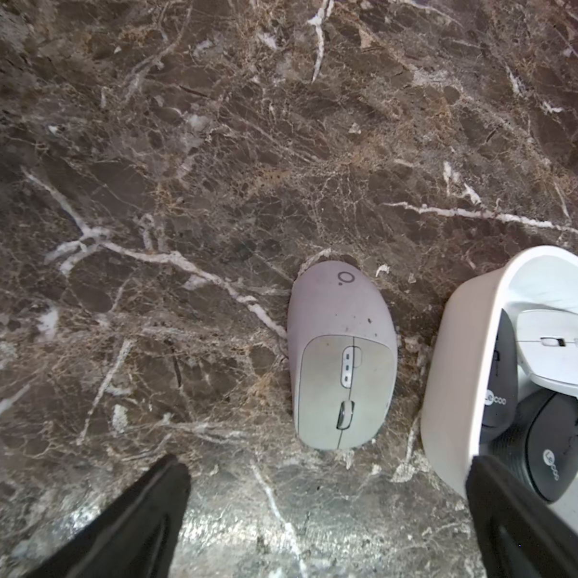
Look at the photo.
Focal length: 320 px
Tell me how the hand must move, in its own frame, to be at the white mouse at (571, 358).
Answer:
right by 17.7cm, down by 6.0cm, forward by 12.5cm
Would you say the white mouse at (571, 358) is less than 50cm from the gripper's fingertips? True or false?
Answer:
true
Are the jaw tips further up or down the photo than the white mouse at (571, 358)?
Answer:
down
